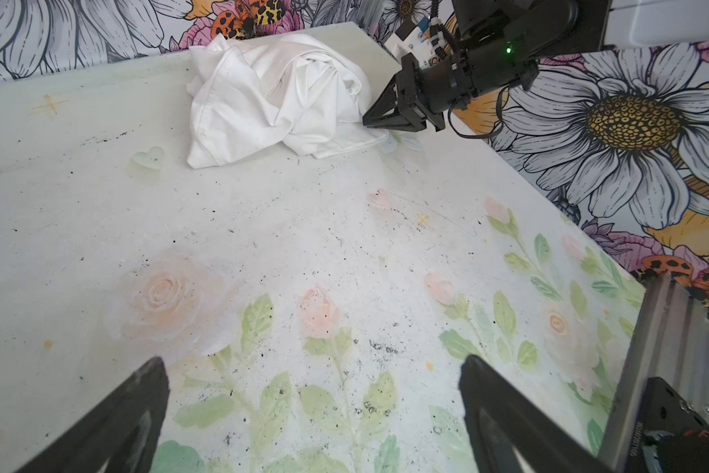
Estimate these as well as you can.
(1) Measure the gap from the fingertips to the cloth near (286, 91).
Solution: Roughly 33.4 cm.
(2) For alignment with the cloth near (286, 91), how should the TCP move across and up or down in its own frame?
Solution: 3.3 cm to the left, 4.1 cm up.
